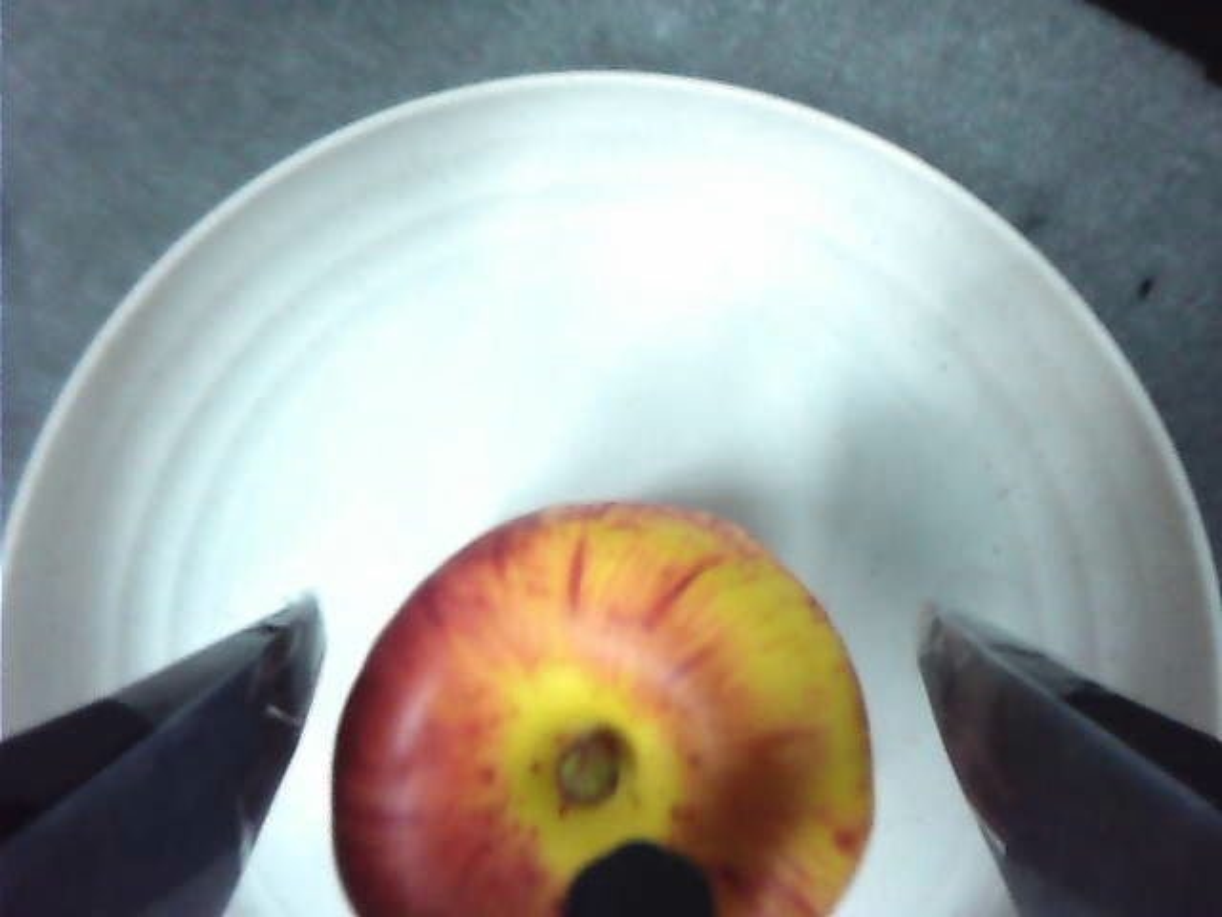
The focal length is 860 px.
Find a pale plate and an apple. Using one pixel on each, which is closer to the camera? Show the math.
Pale plate: pixel (510, 297), depth: about 17.3 cm
Apple: pixel (608, 677), depth: about 9.5 cm
Compare the depths: 9.5 < 17.3
Closer: apple
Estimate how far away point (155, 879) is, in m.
0.091
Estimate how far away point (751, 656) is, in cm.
9.5
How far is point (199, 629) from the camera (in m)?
0.166
